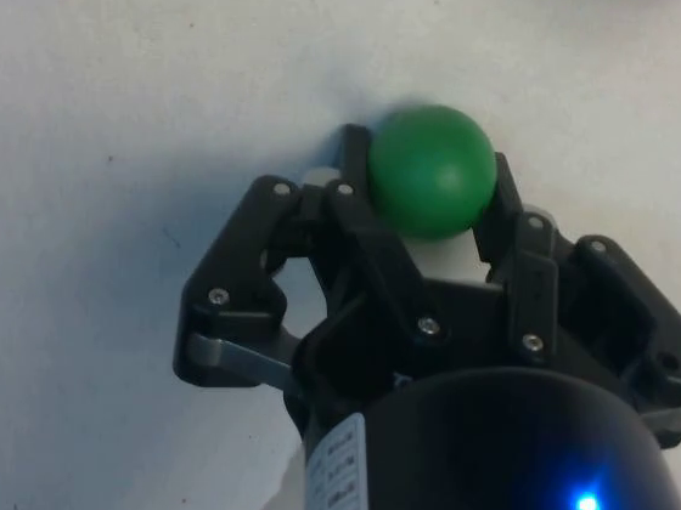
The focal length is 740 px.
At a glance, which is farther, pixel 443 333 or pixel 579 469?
pixel 443 333

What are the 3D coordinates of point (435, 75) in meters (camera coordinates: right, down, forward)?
(0.031, -0.057, 0.240)

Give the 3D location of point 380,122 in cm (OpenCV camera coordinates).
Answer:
(1.3, -4.4, 24.6)

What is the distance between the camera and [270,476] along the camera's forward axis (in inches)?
13.48

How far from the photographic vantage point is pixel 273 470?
1.117 ft

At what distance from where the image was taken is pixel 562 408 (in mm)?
118

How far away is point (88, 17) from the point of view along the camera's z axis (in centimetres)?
21.5

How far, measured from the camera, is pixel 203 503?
347 mm

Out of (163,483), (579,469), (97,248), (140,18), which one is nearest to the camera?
(579,469)

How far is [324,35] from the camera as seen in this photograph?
22.7 cm

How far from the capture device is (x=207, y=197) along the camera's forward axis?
0.25 m

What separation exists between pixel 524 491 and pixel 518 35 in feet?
0.56

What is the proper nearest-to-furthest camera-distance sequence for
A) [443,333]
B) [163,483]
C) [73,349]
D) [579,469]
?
[579,469]
[443,333]
[73,349]
[163,483]

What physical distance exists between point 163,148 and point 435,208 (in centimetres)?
9.2

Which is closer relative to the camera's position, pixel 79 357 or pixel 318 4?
pixel 318 4

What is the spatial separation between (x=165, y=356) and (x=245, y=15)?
0.457 feet

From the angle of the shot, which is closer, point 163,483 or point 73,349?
point 73,349

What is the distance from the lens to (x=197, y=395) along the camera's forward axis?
12.09 inches

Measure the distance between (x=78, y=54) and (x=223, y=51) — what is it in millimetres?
42

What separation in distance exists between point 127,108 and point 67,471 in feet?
0.58

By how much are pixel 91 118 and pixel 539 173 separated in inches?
6.03

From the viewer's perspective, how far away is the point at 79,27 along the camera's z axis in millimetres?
216

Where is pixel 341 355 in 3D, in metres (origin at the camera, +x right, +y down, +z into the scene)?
(0.000, 0.020, 0.144)
